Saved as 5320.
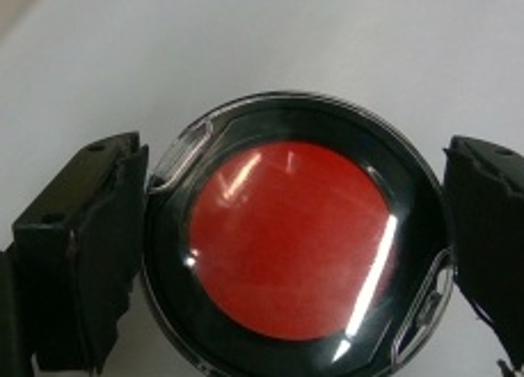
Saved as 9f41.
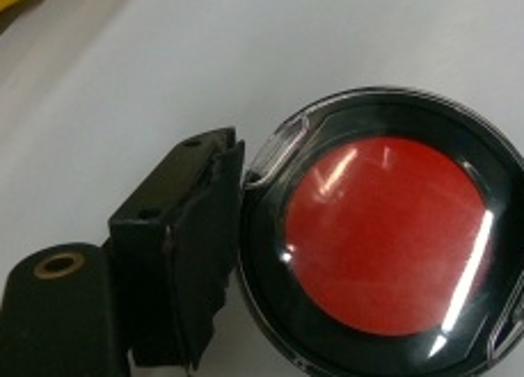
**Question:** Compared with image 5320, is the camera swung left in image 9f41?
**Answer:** Yes

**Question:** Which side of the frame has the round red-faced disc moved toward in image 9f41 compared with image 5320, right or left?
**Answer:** Right

